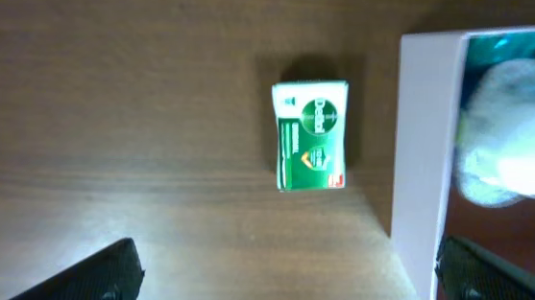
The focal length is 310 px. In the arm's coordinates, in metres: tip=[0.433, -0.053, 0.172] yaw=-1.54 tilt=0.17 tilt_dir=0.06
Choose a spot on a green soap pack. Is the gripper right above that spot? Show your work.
Green soap pack: at (309, 103)
Spot straight below the gripper: (293, 132)
Gap right in the image ≈ 0.012 m
Gap up in the image ≈ 0.023 m
Image right, in the arm's axes = (cos(yaw), sin(yaw)) = (cos(-1.54), sin(-1.54)) = (0.031, -1.000)
Image up, in the arm's axes = (-sin(yaw), cos(yaw)) = (1.000, 0.031)
Move = gap right × image right + gap up × image up = 0.012 × (0.031, -1.000) + 0.023 × (1.000, 0.031) = (0.023, -0.011) m
New position = tip + move = (0.433, -0.053) + (0.023, -0.011) = (0.456, -0.064) m
Distance to move = √(0.023² + (-0.011)²) = 0.025 m
Lined up (within 0.02 m)? 0.025 ≥ 0.02, so no
